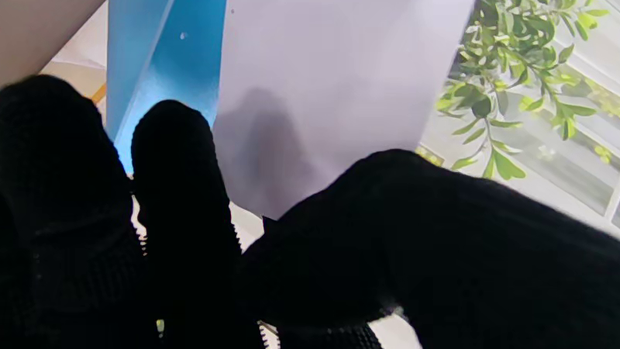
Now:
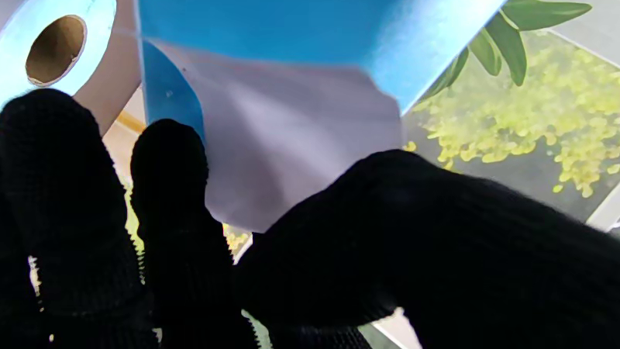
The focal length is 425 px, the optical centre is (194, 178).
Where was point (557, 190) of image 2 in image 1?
hidden
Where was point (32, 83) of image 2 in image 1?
out of view
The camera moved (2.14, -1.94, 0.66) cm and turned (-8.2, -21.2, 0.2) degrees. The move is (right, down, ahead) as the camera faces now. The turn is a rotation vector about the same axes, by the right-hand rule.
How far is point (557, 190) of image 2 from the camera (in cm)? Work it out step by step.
In image 1: hidden, so can't triangulate
Estimated depth ≈ 34.7 cm
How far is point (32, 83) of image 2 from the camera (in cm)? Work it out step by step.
In image 1: out of view, so can't triangulate
Estimated depth ≈ 21.8 cm
